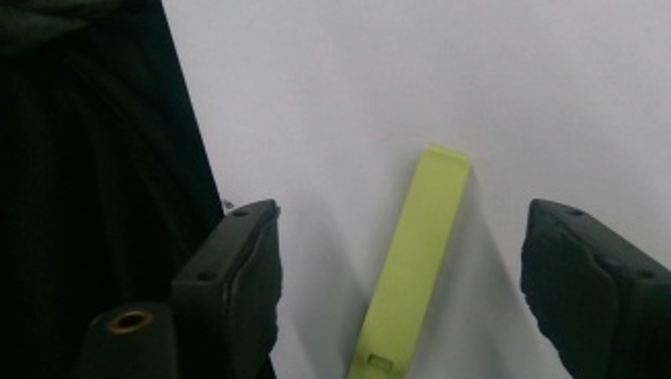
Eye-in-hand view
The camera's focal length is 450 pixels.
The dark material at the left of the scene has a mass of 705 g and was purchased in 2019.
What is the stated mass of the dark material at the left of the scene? The stated mass of the dark material is 705 g.
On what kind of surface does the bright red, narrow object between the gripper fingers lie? The narrow object is yellow-green rather than red, and it lies on a whitish surface.
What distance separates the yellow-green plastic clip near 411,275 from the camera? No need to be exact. I'd estimate 109 mm.
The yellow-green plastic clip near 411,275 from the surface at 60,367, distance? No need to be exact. Estimated: 116 mm.
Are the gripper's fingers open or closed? The gripper's fingers are open, with a wide gap between them.
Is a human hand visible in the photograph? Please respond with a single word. No
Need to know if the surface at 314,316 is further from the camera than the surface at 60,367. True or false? false
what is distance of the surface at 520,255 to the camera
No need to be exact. Roughly 112 mm from the viewpoint.
